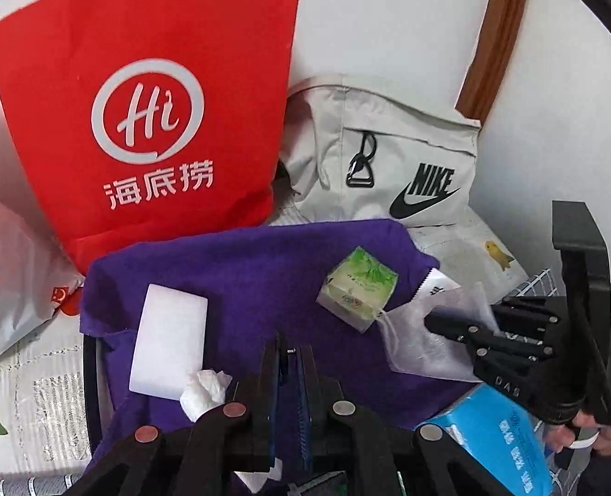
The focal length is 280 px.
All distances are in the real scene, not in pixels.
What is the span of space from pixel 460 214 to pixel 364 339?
304 mm

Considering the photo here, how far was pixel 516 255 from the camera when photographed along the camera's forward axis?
0.53 metres

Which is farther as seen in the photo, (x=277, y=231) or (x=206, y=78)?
(x=277, y=231)

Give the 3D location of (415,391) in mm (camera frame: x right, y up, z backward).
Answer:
(101, -124, -215)

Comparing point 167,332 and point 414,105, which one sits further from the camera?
point 414,105

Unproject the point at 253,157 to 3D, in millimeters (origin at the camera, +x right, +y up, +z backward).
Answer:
(-45, 82, -241)

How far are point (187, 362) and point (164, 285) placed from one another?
94 millimetres

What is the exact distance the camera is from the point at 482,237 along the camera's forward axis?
1.420 ft

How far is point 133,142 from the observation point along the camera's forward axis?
0.571 ft

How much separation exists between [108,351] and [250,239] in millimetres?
165

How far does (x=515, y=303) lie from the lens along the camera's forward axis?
7.26 inches

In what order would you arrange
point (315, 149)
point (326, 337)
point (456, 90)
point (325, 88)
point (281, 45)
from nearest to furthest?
1. point (281, 45)
2. point (326, 337)
3. point (325, 88)
4. point (315, 149)
5. point (456, 90)

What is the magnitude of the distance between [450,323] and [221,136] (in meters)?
0.23

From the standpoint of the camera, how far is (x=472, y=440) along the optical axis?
0.471ft

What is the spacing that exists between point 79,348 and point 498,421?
0.36 metres

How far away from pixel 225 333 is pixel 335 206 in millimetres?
179

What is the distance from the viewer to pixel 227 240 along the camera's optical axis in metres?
0.26

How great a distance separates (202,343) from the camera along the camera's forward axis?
0.19m

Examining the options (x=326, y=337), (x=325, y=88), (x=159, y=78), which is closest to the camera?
(x=159, y=78)

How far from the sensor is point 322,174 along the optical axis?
0.30m

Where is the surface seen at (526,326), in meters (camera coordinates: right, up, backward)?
(0.171, -0.052, -0.162)

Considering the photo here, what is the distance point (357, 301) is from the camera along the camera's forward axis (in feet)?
0.79

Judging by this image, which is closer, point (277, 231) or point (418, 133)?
point (277, 231)
